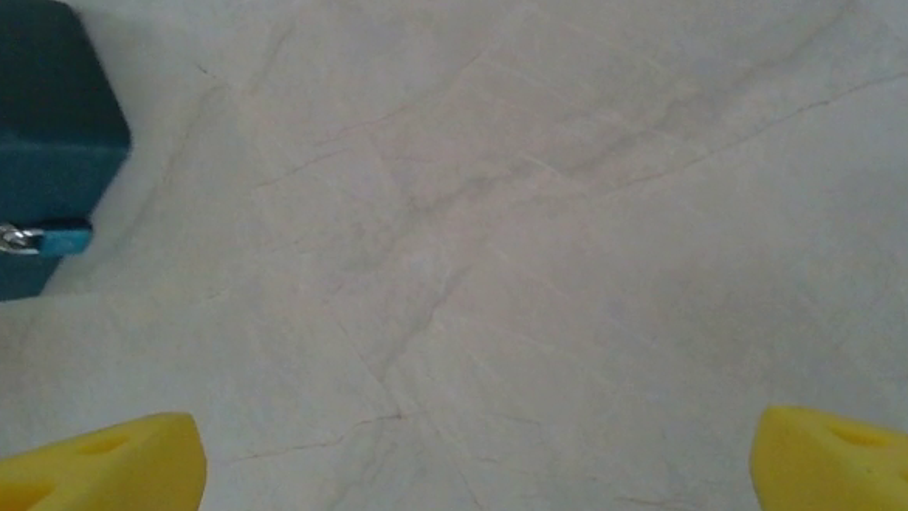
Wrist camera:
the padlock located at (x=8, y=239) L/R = left
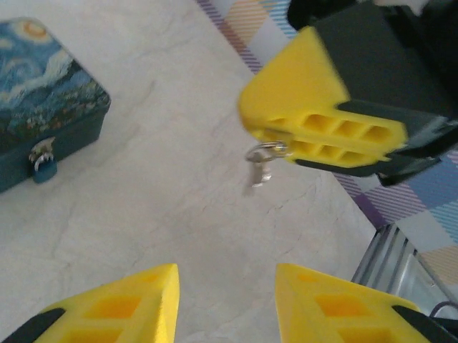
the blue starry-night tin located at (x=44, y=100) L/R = left
